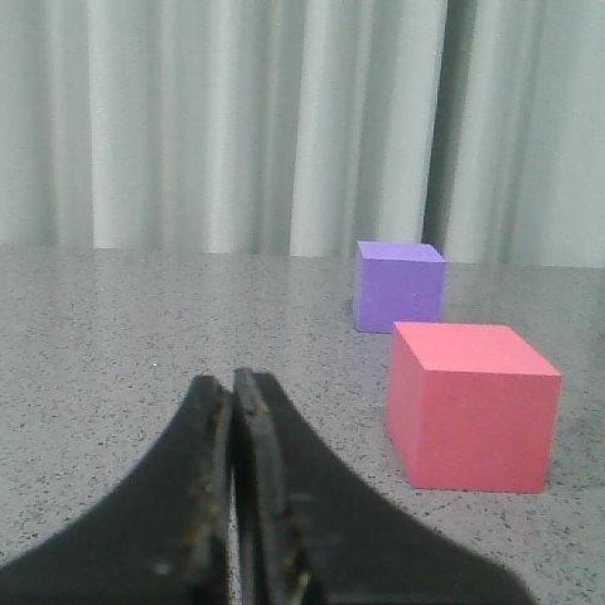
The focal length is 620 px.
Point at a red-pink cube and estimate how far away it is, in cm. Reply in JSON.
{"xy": [472, 406], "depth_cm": 27.7}
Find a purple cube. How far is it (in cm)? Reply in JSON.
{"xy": [398, 276], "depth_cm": 46.7}
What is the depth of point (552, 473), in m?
0.305
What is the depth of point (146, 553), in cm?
6.1
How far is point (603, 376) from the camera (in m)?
0.415
